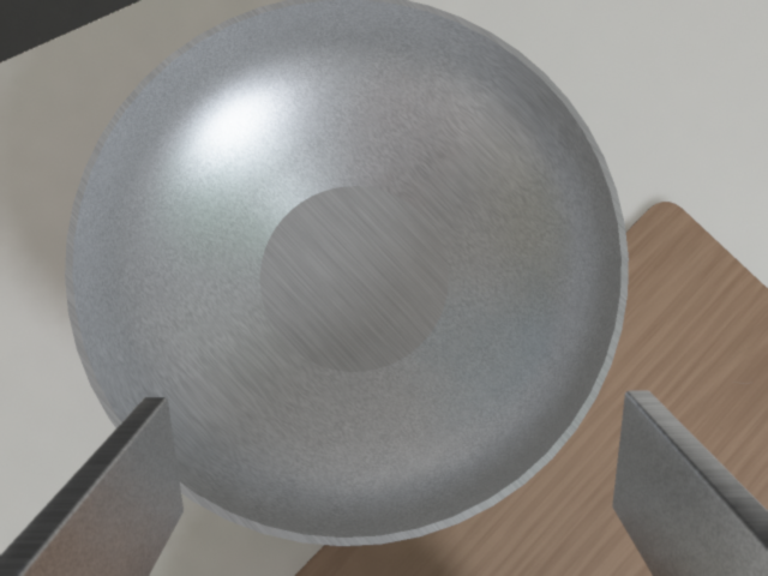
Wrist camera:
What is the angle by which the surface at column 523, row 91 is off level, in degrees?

76

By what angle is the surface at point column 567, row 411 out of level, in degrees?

82

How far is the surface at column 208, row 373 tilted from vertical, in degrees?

51

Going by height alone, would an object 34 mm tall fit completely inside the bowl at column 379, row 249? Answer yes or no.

Yes.

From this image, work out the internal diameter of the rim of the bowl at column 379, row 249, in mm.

240

